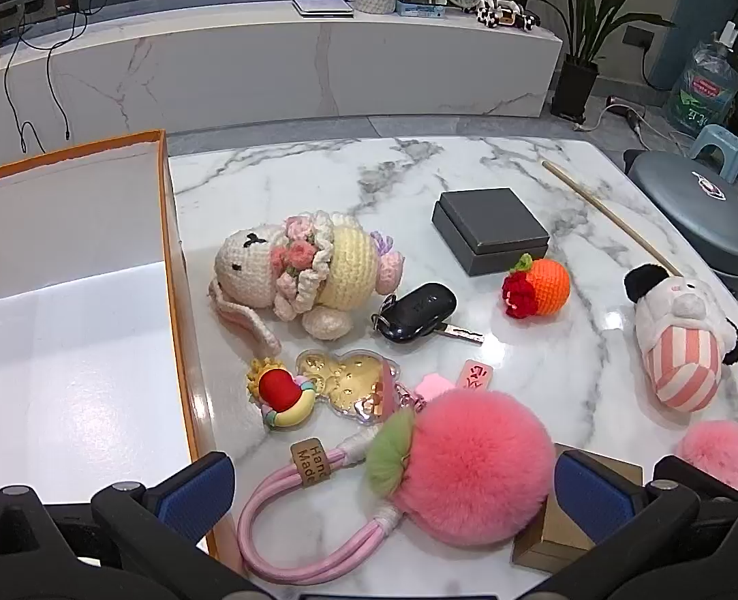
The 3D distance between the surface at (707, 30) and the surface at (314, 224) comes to 2.46 metres.
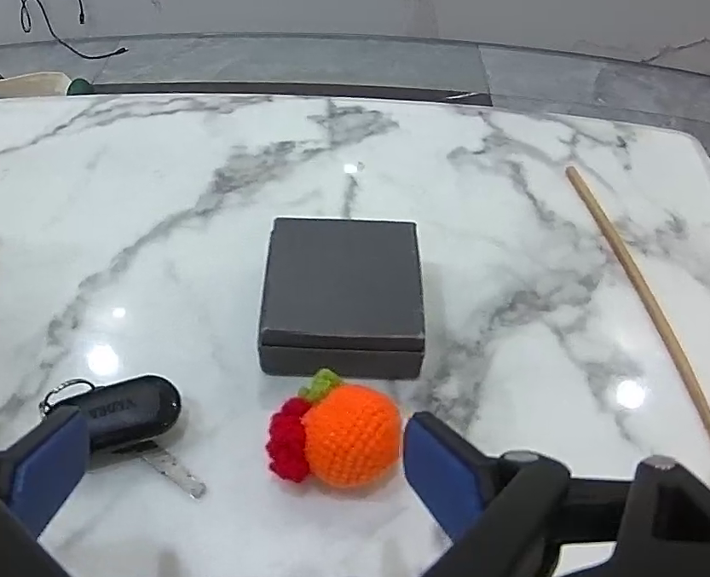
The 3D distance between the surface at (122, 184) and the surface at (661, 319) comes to 0.33 metres.
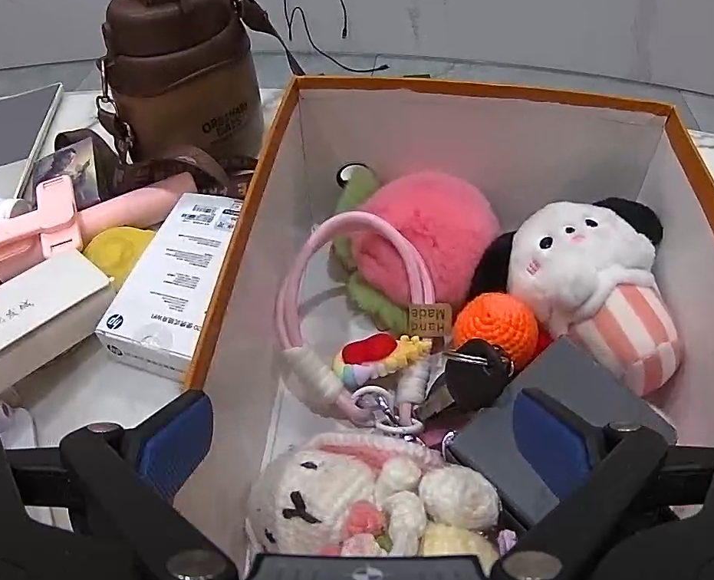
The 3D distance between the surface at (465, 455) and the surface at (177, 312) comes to 0.17 metres.
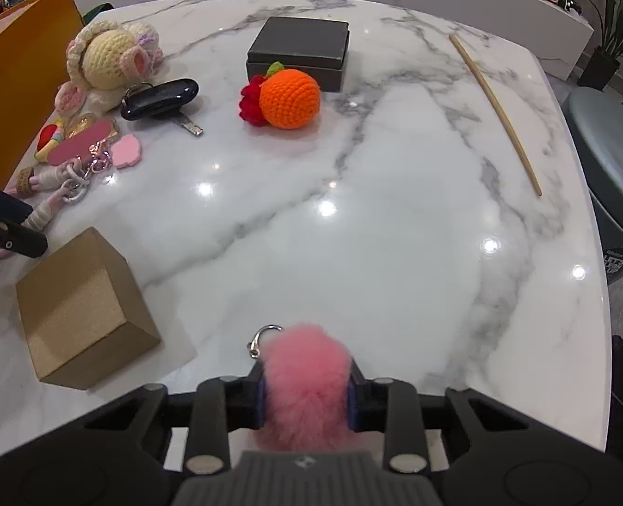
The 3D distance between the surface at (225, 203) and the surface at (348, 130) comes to 0.10 metres.
